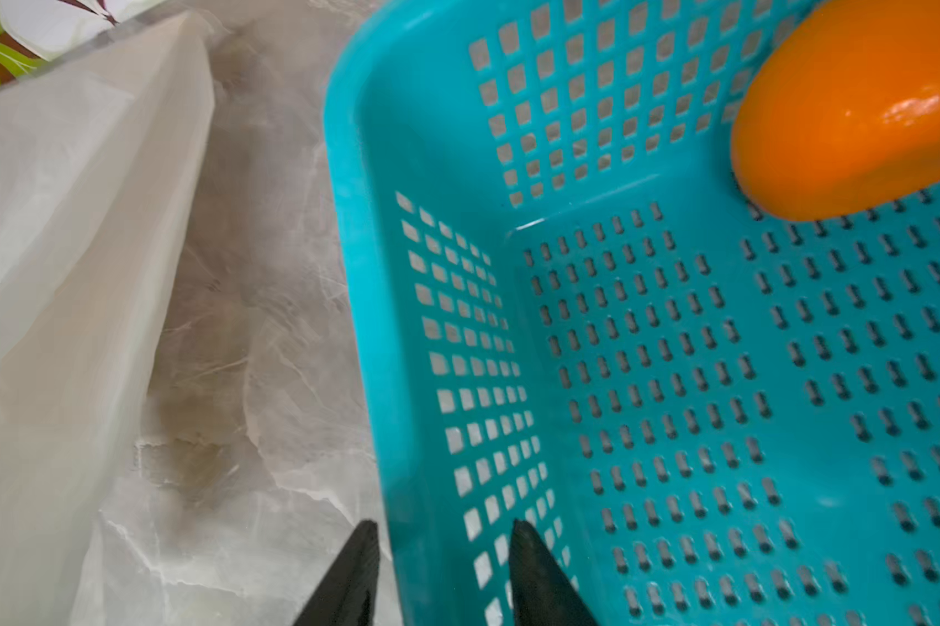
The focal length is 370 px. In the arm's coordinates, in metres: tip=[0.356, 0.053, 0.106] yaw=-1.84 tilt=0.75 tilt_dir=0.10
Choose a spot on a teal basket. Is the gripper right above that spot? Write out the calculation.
Teal basket: pixel (654, 371)
Spot straight below the gripper: (443, 542)
Gap right in the picture ≈ 0.070 m
Gap up in the picture ≈ 0.049 m
Picture right, in the arm's axes = (cos(yaw), sin(yaw)) = (cos(-1.84), sin(-1.84)) = (-0.266, -0.964)
Picture up, in the arm's axes = (-sin(yaw), cos(yaw)) = (0.964, -0.266)
Move = gap right × picture right + gap up × picture up = 0.070 × (-0.266, -0.964) + 0.049 × (0.964, -0.266) = (0.029, -0.081) m
New position = tip + move = (0.356, 0.053) + (0.029, -0.081) = (0.385, -0.028) m
Length of the move = √(0.029² + (-0.081)²) = 0.086 m
Lined up (within 0.02 m)? 0.086 ≥ 0.02, so no
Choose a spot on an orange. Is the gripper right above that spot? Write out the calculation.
Orange: pixel (853, 125)
Spot straight below the gripper: (443, 542)
Gap right in the picture ≈ 0.122 m
Gap up in the picture ≈ 0.114 m
Picture right, in the arm's axes = (cos(yaw), sin(yaw)) = (cos(-1.84), sin(-1.84)) = (-0.266, -0.964)
Picture up, in the arm's axes = (-sin(yaw), cos(yaw)) = (0.964, -0.266)
Move = gap right × picture right + gap up × picture up = 0.122 × (-0.266, -0.964) + 0.114 × (0.964, -0.266) = (0.077, -0.148) m
New position = tip + move = (0.356, 0.053) + (0.077, -0.148) = (0.433, -0.095) m
Length of the move = √(0.077² + (-0.148)²) = 0.167 m
Lined up (within 0.02 m)? 0.167 ≥ 0.02, so no
